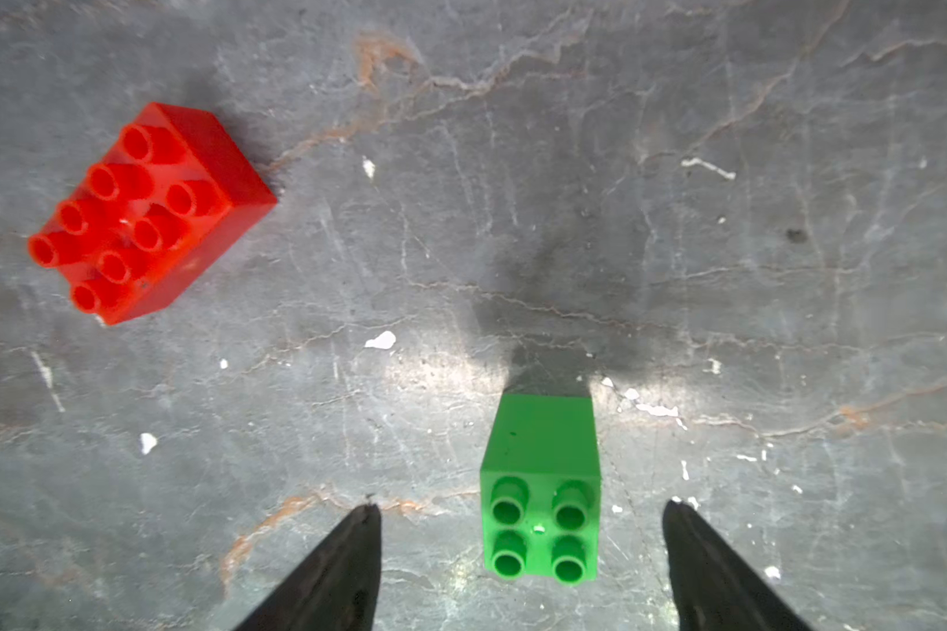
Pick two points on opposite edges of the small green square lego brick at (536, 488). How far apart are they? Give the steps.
Actual size ≈ 3.1 cm
Opposite edges: (480, 486), (601, 491)
Size in the image = √((601 − 480)² + (491 − 486)²) = 121 px
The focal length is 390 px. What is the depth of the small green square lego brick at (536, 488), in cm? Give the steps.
Distance from the camera = focal length × actual size / size in the image = 390 × 3.1 / 121 = 10.0 cm
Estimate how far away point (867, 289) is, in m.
0.115
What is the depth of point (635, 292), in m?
0.123
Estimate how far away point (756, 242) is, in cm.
11.5
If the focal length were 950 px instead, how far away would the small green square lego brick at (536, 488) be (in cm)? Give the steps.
Distance from the camera = focal length × actual size / size in the image = 950 × 3.1 / 121 = 24.3 cm
